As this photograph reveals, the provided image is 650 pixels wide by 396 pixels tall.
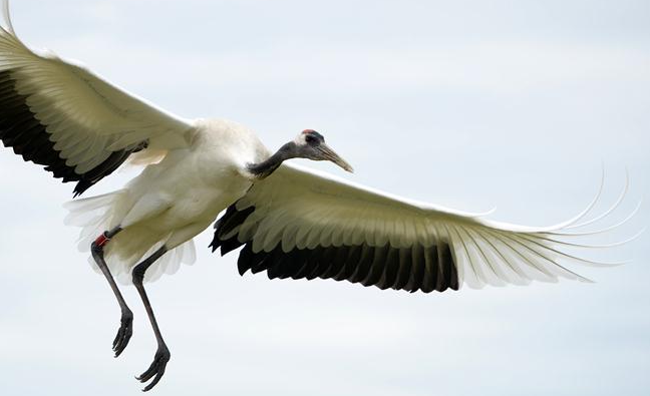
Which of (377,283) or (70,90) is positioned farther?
(377,283)

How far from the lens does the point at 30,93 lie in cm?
1228

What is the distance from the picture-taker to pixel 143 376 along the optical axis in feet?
43.5

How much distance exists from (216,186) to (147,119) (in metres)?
0.78

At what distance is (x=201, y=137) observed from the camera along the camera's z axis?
1263 cm

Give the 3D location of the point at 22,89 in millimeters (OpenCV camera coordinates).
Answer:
(-2396, -859, 12225)

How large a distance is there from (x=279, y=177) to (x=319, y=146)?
2.98ft

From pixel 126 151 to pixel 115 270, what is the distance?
1.40 metres

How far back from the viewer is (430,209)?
1360cm

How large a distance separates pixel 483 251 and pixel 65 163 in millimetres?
3830

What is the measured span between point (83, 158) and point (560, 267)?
430cm

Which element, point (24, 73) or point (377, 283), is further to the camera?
point (377, 283)

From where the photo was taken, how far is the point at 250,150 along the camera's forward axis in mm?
12702

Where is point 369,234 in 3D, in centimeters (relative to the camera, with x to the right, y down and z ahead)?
(41, 33, 1413)

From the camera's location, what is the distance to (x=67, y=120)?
12572 millimetres

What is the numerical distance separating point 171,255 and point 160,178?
1488mm

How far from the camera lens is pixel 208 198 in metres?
12.6

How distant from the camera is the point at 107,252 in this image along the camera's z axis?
13.4 m

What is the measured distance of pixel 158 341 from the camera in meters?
13.5

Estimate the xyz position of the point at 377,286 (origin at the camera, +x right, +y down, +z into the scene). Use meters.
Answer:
(0.49, 0.82, 14.45)
